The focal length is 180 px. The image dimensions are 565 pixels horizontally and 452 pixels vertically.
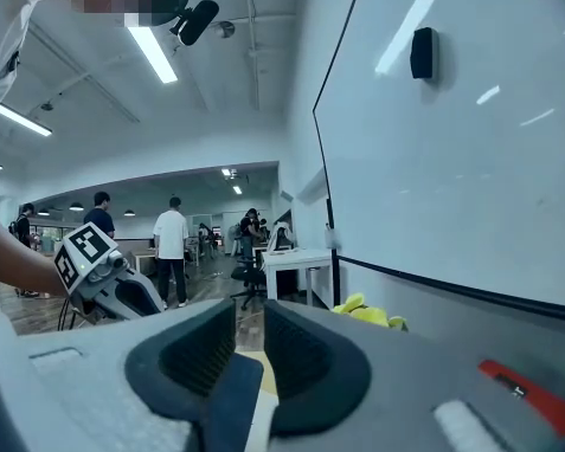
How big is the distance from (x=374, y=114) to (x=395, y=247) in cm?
42.4

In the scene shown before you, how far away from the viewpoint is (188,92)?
2.327 m

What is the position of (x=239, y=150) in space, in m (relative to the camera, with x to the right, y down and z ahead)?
(-0.696, -1.281, 2.822)

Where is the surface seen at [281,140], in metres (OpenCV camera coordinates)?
(0.015, -1.473, 2.908)

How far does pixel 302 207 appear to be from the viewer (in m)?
2.757

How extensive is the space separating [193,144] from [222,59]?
1512mm

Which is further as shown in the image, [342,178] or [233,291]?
[233,291]

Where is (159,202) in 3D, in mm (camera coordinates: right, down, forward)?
(-3379, -614, 4189)

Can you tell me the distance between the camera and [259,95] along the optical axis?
2.478 metres

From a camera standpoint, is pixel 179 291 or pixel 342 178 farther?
pixel 179 291

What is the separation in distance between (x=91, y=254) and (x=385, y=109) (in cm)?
76.0

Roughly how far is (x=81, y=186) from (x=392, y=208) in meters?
5.133

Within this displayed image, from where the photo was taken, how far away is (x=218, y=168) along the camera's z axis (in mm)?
2851

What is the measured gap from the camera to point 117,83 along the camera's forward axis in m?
1.571

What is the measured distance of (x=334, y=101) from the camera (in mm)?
745

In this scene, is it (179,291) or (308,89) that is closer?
(308,89)

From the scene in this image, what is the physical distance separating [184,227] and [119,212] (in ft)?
12.286

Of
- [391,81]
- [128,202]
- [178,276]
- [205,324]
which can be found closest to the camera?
[205,324]

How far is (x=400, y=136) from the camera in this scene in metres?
0.431

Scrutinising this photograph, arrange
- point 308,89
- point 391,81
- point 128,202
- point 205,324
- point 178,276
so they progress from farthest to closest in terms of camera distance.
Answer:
point 128,202 > point 178,276 > point 308,89 > point 391,81 > point 205,324

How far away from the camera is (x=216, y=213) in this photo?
452.0cm

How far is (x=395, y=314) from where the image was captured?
3.047 ft

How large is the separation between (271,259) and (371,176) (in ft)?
3.802
